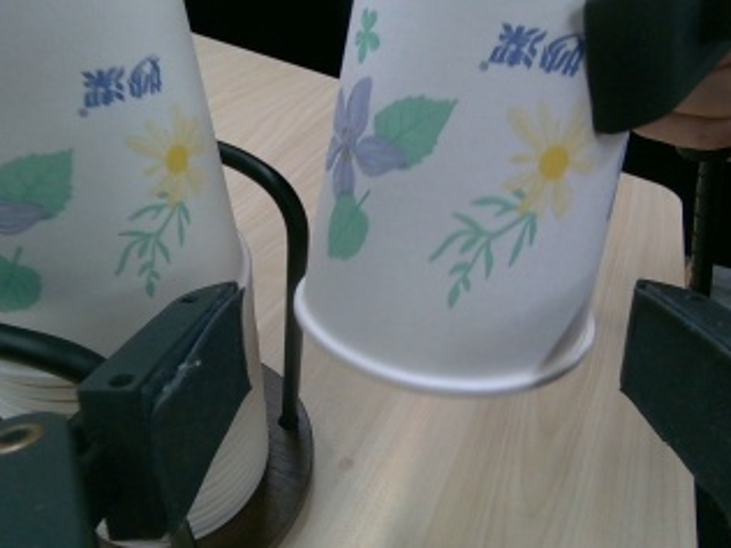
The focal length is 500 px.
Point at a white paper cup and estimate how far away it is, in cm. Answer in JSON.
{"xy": [459, 227], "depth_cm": 8.9}
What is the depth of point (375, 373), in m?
0.10
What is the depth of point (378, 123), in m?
0.09
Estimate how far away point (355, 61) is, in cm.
9.3
